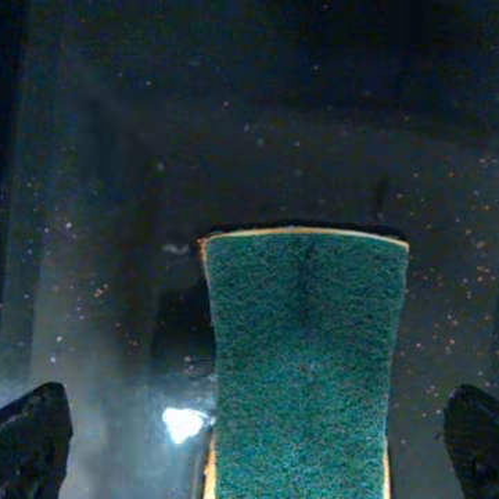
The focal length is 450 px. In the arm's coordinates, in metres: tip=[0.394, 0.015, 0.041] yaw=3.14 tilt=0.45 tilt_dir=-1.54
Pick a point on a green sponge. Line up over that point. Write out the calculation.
Green sponge: at (305, 283)
Spot straight below the gripper: (256, 361)
Error right in the picture: about 0.015 m
Error up in the picture: about 0.024 m
Picture right, in the arm's axes = (cos(yaw), sin(yaw)) = (cos(3.14), sin(3.14)) = (-1.000, 0.002)
Picture up, in the arm's axes = (-sin(yaw), cos(yaw)) = (-0.002, -1.000)
Move = error right * picture right + error up * picture up = 0.015 * (-1.000, 0.002) + 0.024 * (-0.002, -1.000) = (-0.015, -0.024) m
New position = tip + move = (0.394, 0.015) + (-0.015, -0.024) = (0.379, -0.009) m
Distance to move = sqrt((-0.015)^2 + (-0.024)^2) = 0.028 m
Lined up before the move (within 0.02 m)? 0.028 >= 0.02, so no
